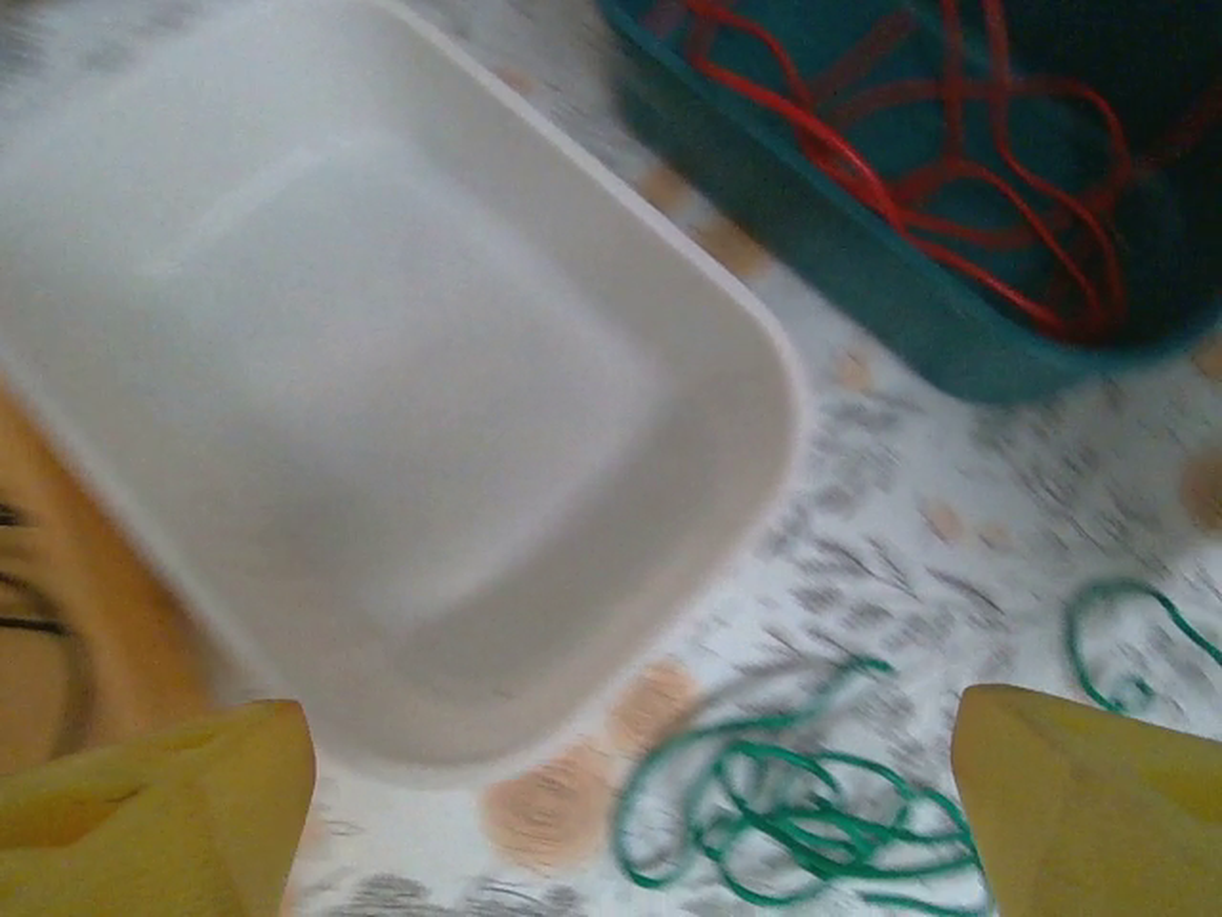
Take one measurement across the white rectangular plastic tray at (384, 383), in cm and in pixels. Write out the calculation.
Physical size ≈ 16.6 cm
Edges: (147, 553), (543, 118)
Size in the image = sqrt((543 - 147)^2 + (553 - 118)^2) = 588 px
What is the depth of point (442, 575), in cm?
24.8
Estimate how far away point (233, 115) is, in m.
0.260
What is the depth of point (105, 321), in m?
0.257
